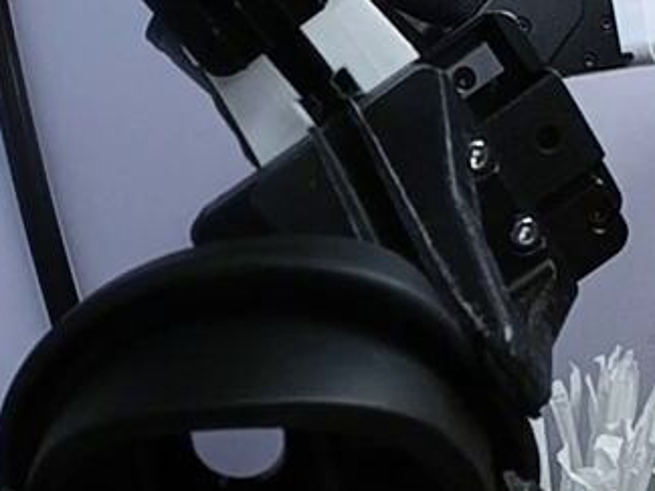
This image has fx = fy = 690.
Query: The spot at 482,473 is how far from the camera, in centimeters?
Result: Around 8.8 centimeters.
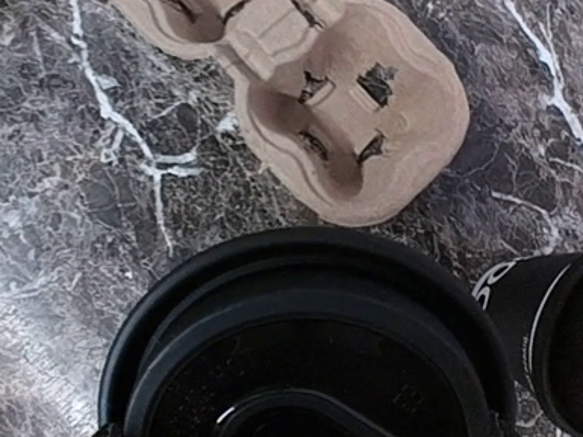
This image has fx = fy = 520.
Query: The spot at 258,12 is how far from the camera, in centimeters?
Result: Around 24.0 centimeters.
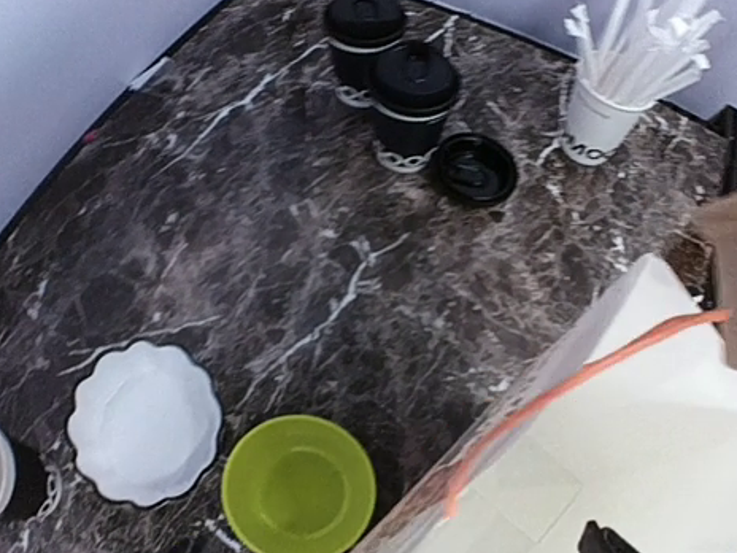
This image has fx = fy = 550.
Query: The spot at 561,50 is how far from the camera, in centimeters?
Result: Around 72.0 centimeters.
